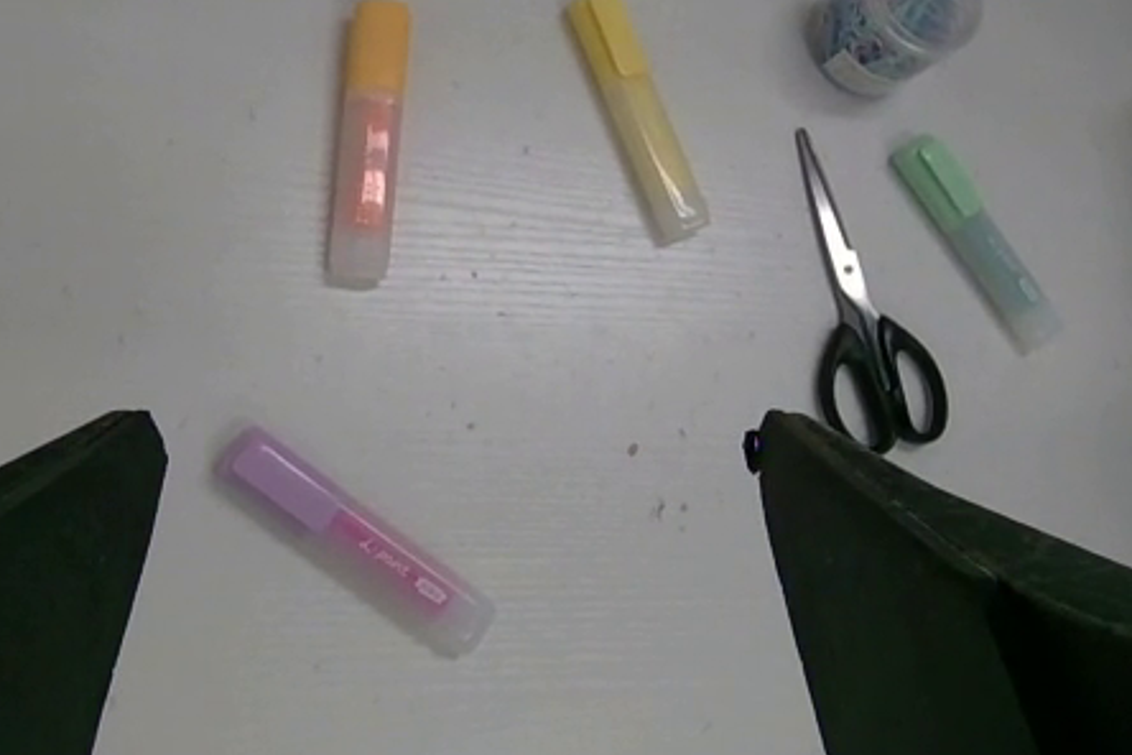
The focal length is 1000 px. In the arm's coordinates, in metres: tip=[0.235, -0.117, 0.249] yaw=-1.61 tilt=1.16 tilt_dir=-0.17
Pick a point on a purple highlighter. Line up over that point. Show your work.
Purple highlighter: pixel (353, 542)
Going straight down, the gripper lands at: (307, 520)
Error right in the image ≈ 0.017 m
Error up in the image ≈ -0.007 m
Image right, in the arm's axes = (cos(yaw), sin(yaw)) = (cos(-1.61), sin(-1.61)) = (-0.039, -0.999)
Image up, in the arm's axes = (-sin(yaw), cos(yaw)) = (0.999, -0.039)
Move = error right × image right + error up × image up = 0.017 × (-0.039, -0.999) + (-0.007) × (0.999, -0.039) = (-0.008, -0.017) m
Goal = tip + move = (0.235, -0.117) + (-0.008, -0.017) = (0.227, -0.134) m
Length of the move = √((-0.008)² + (-0.017)²) = 0.019 m
Lined up before moving (within 0.02 m)? 0.019 < 0.02, so yes
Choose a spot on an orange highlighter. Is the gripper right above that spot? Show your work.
Orange highlighter: pixel (368, 144)
Going straight down, the gripper lands at: (307, 520)
Error right in the image ≈ 0.017 m
Error up in the image ≈ 0.147 m
Image right, in the arm's axes = (cos(yaw), sin(yaw)) = (cos(-1.61), sin(-1.61)) = (-0.039, -0.999)
Image up, in the arm's axes = (-sin(yaw), cos(yaw)) = (0.999, -0.039)
Move = error right × image right + error up × image up = 0.017 × (-0.039, -0.999) + 0.147 × (0.999, -0.039) = (0.146, -0.023) m
Goal = tip + move = (0.235, -0.117) + (0.146, -0.023) = (0.381, -0.140) m
Length of the move = √(0.146² + (-0.023)²) = 0.148 m
Lined up (within 0.02 m)? 0.148 ≥ 0.02, so no
